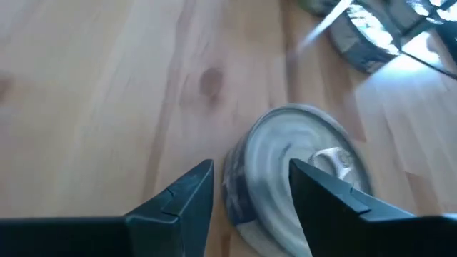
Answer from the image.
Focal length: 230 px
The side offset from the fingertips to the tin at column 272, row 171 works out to 1 cm to the right.
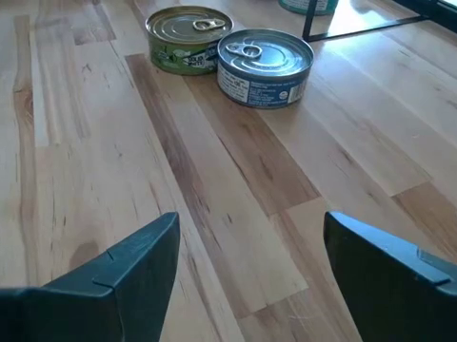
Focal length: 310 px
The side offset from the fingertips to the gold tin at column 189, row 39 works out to 5 cm to the left.
